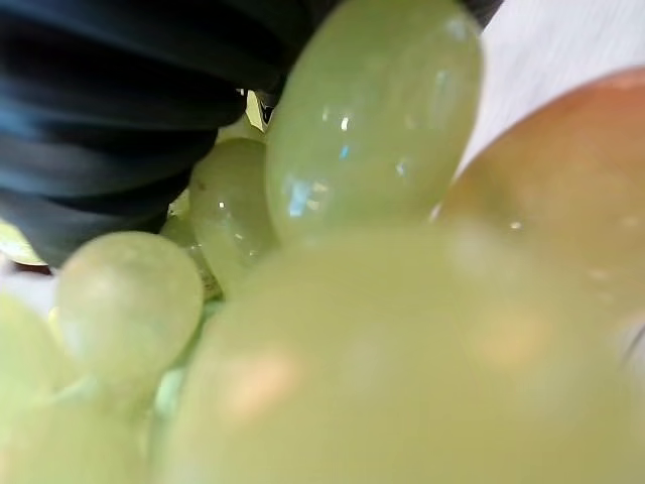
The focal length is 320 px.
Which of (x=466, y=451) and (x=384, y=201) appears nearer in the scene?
(x=384, y=201)

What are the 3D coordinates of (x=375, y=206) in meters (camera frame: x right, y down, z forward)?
(0.019, -0.014, 0.087)

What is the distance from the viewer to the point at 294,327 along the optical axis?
124 millimetres

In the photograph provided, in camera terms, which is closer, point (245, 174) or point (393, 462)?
point (245, 174)

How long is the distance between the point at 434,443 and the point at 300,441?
0.05 meters

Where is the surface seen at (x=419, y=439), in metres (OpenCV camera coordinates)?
(0.040, 0.064, 0.113)

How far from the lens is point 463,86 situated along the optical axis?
80 millimetres

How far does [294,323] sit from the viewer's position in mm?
123

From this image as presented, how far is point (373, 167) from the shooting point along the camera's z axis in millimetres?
82

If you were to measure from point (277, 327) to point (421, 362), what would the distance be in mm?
56

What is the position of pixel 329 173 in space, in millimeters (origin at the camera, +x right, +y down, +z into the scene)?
(5, -21, 81)

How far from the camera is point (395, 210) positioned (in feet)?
0.30

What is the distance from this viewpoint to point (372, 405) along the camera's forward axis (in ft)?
0.39

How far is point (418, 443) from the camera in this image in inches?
4.45

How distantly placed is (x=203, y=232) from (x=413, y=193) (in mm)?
60

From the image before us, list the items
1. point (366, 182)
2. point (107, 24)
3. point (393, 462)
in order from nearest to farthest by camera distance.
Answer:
1. point (107, 24)
2. point (366, 182)
3. point (393, 462)

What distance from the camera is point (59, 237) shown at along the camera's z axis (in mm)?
77

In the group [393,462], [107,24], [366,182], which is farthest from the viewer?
[393,462]

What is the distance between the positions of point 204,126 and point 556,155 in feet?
0.40

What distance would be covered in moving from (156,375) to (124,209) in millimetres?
88

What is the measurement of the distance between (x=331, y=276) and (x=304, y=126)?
0.06 meters

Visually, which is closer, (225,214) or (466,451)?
(225,214)

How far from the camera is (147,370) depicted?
13.1 centimetres
